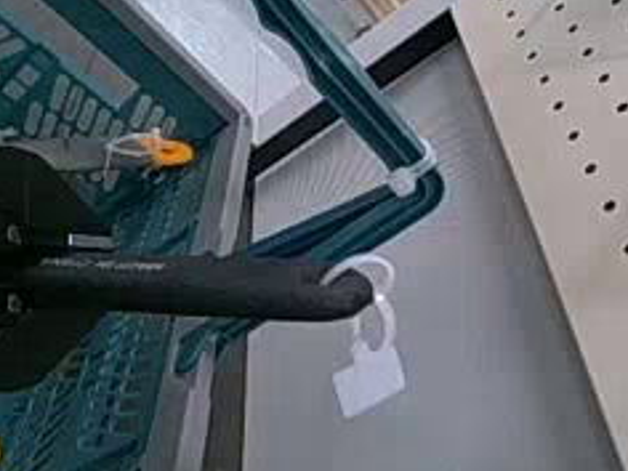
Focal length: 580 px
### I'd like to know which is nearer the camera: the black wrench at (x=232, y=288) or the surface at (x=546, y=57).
The black wrench at (x=232, y=288).

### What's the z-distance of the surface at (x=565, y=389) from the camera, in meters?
0.281 m.

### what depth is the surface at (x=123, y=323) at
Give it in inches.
11.2 in.

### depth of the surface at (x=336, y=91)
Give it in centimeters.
16.6 cm.

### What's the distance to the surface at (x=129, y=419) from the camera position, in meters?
0.230 m.

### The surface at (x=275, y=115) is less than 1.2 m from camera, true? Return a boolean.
True

